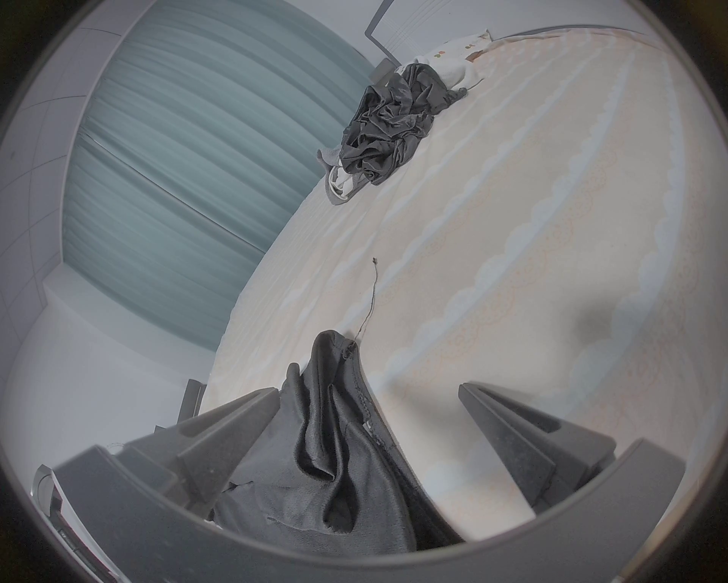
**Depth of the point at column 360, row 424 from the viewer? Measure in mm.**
121

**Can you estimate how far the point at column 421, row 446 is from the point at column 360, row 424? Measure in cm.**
4.6

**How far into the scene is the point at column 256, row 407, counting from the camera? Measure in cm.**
7.0

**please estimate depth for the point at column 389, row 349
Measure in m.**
0.142

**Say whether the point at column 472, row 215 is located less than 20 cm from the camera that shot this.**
yes

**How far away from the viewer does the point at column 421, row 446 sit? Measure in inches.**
3.5

